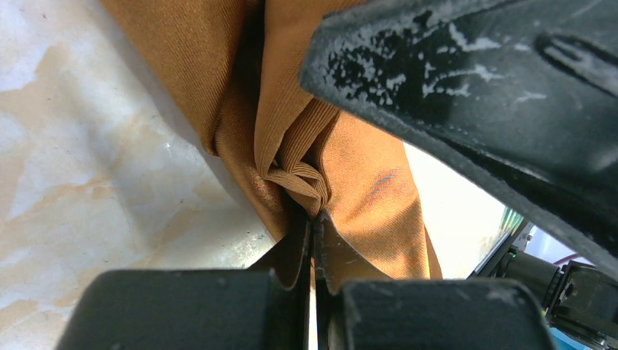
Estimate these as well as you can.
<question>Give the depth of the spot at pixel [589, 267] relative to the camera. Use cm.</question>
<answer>37.7 cm</answer>
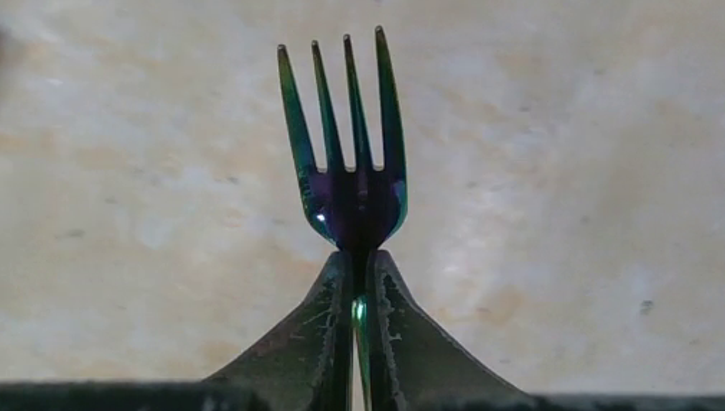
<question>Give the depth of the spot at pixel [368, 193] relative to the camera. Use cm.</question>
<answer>14.0 cm</answer>
